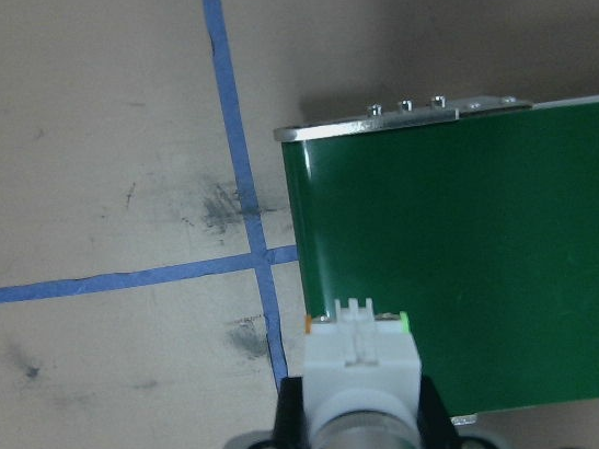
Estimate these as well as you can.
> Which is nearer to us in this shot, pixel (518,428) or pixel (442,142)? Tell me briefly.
Looks like pixel (442,142).
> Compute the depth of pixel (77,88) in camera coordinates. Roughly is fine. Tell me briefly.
Roughly 29cm from the viewpoint.
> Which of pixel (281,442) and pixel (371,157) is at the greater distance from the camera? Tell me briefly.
It's pixel (371,157).
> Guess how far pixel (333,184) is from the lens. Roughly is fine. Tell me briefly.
Looks like 23cm.
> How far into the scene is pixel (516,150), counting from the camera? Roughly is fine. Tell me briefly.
I'd estimate 23cm.
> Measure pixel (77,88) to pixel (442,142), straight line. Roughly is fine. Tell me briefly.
roughly 21cm
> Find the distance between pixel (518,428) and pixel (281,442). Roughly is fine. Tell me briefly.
It comes to 28cm.
